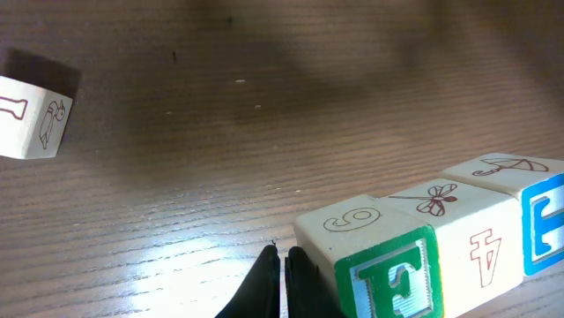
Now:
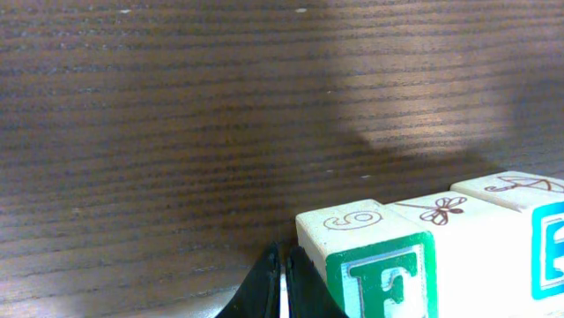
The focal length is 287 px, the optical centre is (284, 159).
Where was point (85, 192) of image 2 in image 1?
[146, 206]
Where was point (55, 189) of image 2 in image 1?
[131, 205]
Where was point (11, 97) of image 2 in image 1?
[111, 158]
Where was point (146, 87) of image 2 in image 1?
[179, 150]
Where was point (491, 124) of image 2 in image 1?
[368, 158]
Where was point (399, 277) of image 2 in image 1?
moved
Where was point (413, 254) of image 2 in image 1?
moved
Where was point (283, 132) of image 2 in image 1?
[251, 169]
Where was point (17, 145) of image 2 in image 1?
[113, 183]
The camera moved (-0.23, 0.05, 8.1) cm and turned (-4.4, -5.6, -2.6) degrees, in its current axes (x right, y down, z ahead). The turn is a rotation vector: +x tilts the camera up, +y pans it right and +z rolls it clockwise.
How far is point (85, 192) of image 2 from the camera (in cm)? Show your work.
Match in image 1: (146, 206)
Lens distortion: small
Corrected for the turn = (146, 206) rotated by (4.4, 5.6, 2.6) degrees = (179, 177)
Parallax in x = 179 - 85 = 94 px
Pixels from centre = 179 - 284 = -105 px
Depth = (focal length * move right - pixels from centre * move ahead) / parallax = (287 * (-0.23) - (-105) * 8.1) / 94 = (-66.01 - (-850.5)) / 94 = 784.49 / 94 = 8.3 cm
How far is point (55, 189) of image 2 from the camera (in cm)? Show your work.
Match in image 1: (131, 205)
Lens distortion: small
Corrected for the turn = (131, 205) rotated by (4.4, 5.6, 2.6) degrees = (165, 175)
Parallax in x = 165 - 55 = 110 px
Pixels from centre = 165 - 284 = -119 px
Depth = (focal length * move right - pixels from centre * move ahead) / parallax = (287 * (-0.23) - (-119) * 8.1) / 110 = (-66.01 - (-963.9)) / 110 = 897.89 / 110 = 8.2 cm
